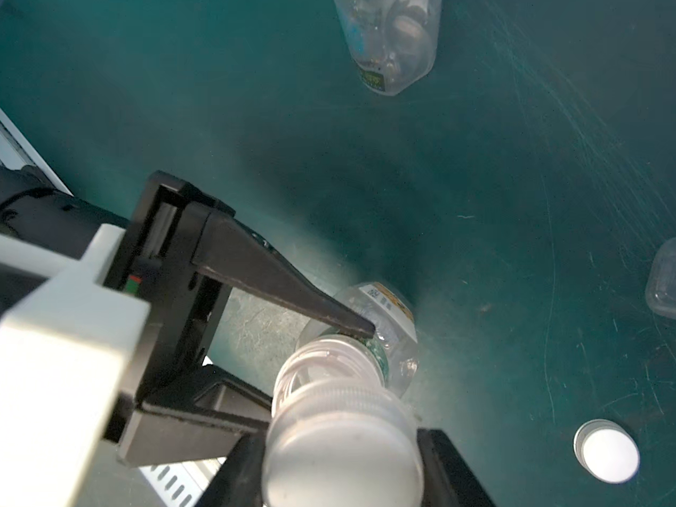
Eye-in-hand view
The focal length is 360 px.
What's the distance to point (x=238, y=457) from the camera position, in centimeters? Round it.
8 cm
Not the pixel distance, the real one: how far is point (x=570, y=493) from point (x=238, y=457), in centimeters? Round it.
33 cm
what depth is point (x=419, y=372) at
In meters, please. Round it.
0.31 m
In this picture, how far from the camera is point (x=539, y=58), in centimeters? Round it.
31 cm
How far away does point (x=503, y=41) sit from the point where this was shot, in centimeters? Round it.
31 cm
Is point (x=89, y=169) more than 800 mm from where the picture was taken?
Nope
